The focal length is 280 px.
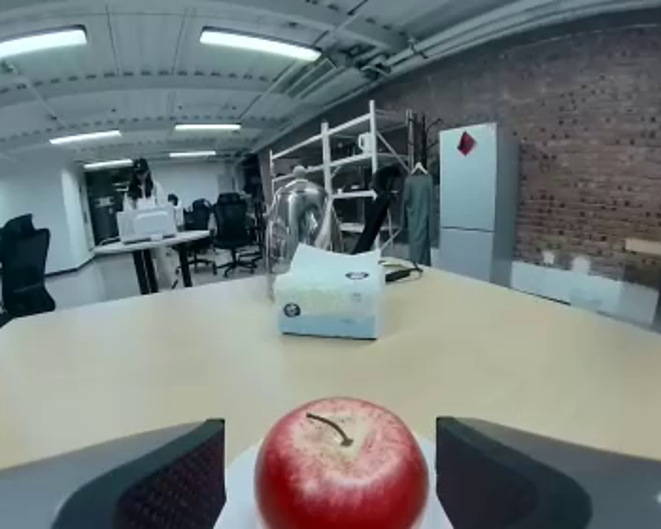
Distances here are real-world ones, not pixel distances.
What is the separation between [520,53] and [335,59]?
203.9 cm

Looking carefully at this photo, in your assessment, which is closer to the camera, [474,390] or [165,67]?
[474,390]

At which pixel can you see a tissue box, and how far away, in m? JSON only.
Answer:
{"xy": [327, 308], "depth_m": 0.344}

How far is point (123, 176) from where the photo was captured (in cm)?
469.6

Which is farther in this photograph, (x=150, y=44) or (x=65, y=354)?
(x=150, y=44)

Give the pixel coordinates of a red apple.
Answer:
[342,486]

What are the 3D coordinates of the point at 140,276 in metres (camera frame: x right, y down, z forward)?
(-1.513, 0.079, 2.022)

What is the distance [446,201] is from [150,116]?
16.586 feet

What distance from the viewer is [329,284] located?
34.0 cm

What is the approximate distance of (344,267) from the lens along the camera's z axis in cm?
37.1

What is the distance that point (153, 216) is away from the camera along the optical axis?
2.05 m

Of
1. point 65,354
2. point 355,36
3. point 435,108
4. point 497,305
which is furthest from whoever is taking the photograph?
point 435,108

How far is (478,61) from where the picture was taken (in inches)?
93.93

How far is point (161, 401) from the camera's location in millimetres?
231

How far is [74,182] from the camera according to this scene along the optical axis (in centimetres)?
427.2

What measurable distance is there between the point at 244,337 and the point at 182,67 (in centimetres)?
423.8

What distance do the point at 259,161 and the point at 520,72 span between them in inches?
153.75

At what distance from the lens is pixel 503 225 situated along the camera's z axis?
2200 mm

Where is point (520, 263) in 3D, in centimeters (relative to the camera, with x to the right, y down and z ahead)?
(181.1, -3.1, 243.8)
